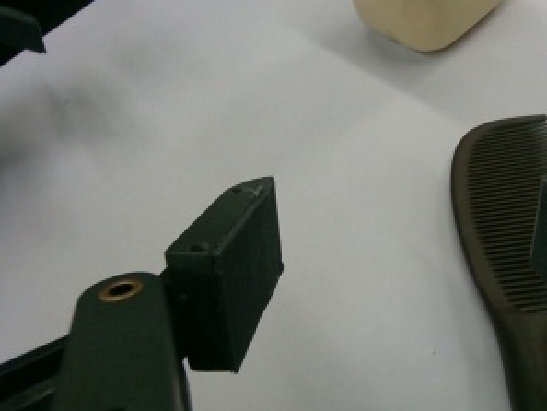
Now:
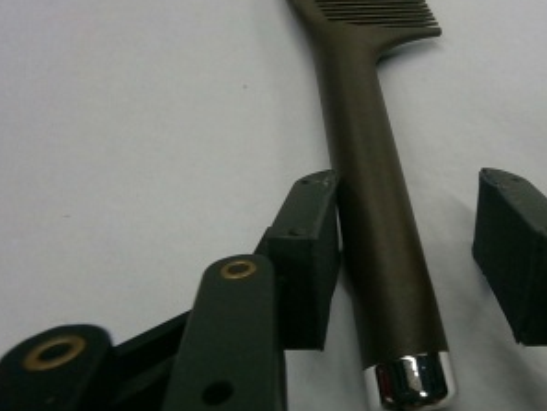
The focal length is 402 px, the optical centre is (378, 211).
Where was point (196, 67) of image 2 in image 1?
[390, 329]
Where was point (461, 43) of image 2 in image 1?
out of view
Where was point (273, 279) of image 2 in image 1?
on the gripper
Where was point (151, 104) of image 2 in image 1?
[359, 368]
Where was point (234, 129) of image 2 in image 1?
[433, 405]
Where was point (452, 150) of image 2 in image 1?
out of view
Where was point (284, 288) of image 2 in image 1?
on the gripper
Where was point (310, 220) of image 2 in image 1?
on the gripper
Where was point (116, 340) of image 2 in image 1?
out of view
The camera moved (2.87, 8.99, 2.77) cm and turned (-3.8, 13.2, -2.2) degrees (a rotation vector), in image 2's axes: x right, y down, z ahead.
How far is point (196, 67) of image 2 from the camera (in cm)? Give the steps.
Match in image 1: (390, 329)
Lens distortion: small
Corrected for the turn = (390, 329) rotated by (3.8, -13.2, 2.2) degrees = (293, 301)
Disparity in y = 301 - 67 = 234 px
Pixels from centre = 301 - 211 = 90 px
Depth = (focal length * move down - pixels from centre * move ahead) / disparity = (402 * 8.99 - 90 * 2.77) / 234 = (3613.98 - 249.3) / 234 = 3364.68 / 234 = 14.4 cm
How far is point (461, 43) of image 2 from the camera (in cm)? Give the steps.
Match in image 1: out of view, so can't triangulate
Depth ≈ 14.1 cm
